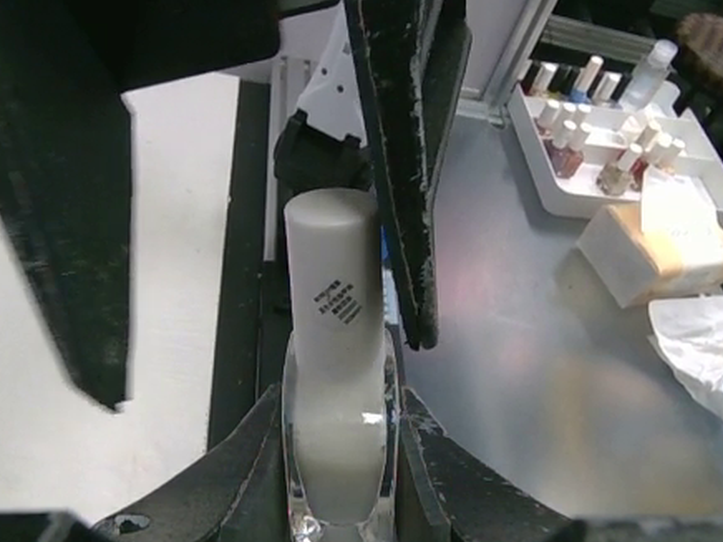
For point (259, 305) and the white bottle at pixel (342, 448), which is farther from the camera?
point (259, 305)
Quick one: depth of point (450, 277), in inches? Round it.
27 in
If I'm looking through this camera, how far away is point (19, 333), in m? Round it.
0.51 m
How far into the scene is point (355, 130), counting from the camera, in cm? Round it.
52 cm
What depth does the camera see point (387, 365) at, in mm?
117 mm
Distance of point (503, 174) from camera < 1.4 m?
yes
